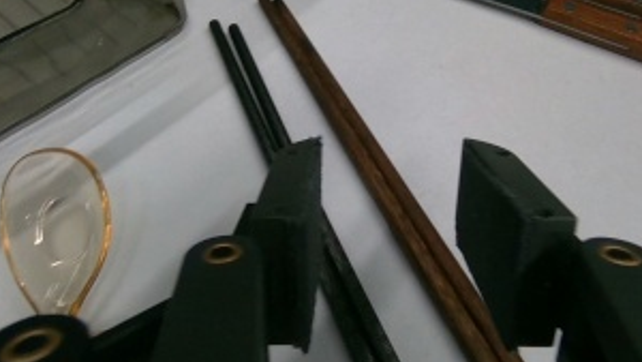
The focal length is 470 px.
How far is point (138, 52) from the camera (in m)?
0.17
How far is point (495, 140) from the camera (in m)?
0.17
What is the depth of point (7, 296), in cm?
12.4
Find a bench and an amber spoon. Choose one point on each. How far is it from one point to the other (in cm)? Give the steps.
Bench: at (593, 181), depth ≈ 16.7 cm
Amber spoon: at (56, 223), depth ≈ 13.7 cm
Offset in the image plane ≈ 17.5 cm
Depth offset = 16.7 - 13.7 = 3.0 cm
Straight-line distance = √(offset in the image plane² + depth offset²) = √(17.5² + 3.0²) = 17.8 cm
